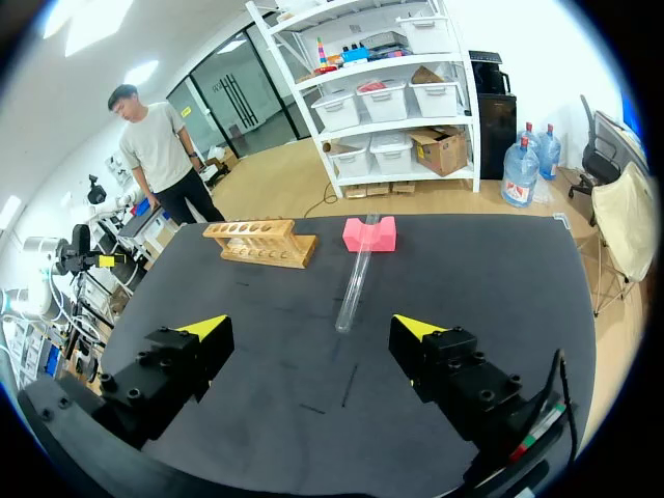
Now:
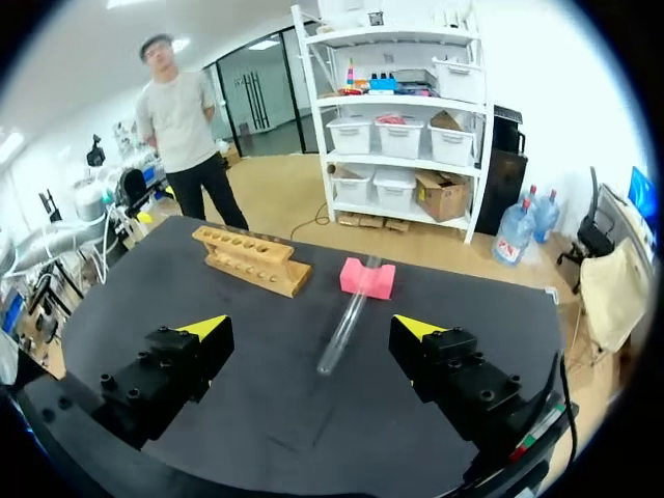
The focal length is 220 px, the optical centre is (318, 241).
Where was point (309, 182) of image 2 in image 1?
[309, 165]
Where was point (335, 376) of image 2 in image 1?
[353, 331]
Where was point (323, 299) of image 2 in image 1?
[332, 263]
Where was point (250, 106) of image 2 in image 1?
[235, 107]
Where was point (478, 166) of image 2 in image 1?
[469, 113]
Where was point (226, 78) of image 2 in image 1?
[204, 87]
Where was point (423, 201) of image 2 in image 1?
[424, 159]
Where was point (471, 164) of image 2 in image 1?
[461, 112]
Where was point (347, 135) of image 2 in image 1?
[333, 111]
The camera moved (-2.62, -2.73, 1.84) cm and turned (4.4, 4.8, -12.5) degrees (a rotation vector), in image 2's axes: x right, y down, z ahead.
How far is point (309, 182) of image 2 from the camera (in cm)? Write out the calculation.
In image 1: (309, 165)
Lens distortion: small
With the camera's turn undone = (309, 165) rotated by (-4.4, -4.8, 12.5) degrees = (306, 181)
Parallax in x = 306 - 309 = -3 px, too small to triangulate
Estimated depth ≈ 258.3 cm
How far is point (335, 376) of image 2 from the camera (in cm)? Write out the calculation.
In image 1: (353, 331)
Lens distortion: too large to triangulate
Estimated depth ≈ 24.5 cm
